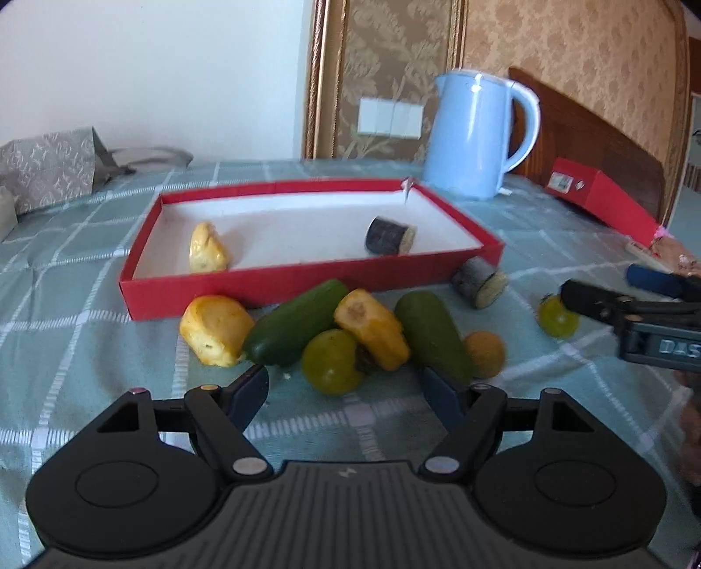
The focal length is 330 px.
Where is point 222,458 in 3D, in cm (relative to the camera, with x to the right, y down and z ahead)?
(-2.7, 3.7, 6.2)

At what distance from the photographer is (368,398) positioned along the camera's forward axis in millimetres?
170

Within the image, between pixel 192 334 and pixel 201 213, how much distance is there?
0.728ft

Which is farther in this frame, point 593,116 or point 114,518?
point 593,116

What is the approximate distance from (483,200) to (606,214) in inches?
13.68

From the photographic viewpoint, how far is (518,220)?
0.471 metres

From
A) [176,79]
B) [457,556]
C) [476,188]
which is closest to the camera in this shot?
[457,556]

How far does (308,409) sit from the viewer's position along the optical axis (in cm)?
16.0

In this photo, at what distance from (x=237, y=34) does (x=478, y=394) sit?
86.2cm

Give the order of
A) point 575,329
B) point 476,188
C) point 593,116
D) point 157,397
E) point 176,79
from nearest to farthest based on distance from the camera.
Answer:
point 157,397 < point 575,329 < point 476,188 < point 176,79 < point 593,116

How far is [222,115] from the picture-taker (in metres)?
0.679

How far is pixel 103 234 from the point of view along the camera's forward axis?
303mm

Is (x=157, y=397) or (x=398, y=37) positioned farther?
(x=398, y=37)

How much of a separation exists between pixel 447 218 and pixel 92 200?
1.738 ft

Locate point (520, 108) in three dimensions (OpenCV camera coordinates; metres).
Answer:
(0.544, -0.572, 0.800)

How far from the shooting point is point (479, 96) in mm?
466

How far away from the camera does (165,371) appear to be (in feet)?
0.548

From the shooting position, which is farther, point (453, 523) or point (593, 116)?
point (593, 116)

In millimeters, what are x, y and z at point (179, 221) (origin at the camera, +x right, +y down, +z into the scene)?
(-189, -80, 333)

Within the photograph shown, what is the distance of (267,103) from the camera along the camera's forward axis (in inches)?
27.61

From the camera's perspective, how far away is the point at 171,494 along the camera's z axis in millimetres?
46

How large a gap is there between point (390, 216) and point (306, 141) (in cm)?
43.1

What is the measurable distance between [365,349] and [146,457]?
123 mm
